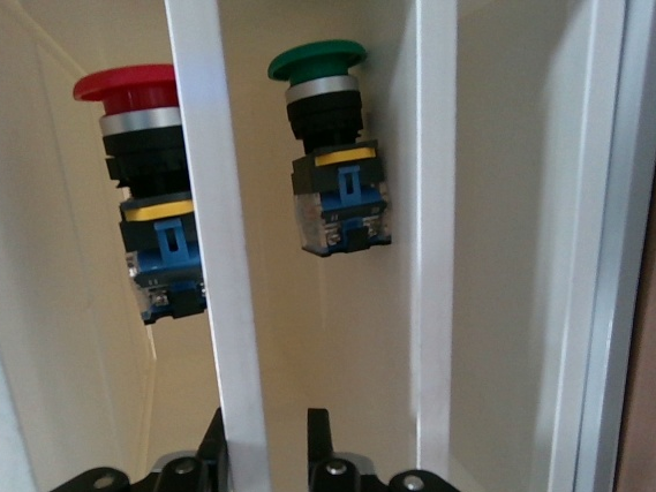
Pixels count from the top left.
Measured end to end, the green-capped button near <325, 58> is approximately 4 centimeters.
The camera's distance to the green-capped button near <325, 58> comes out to 16 centimeters.
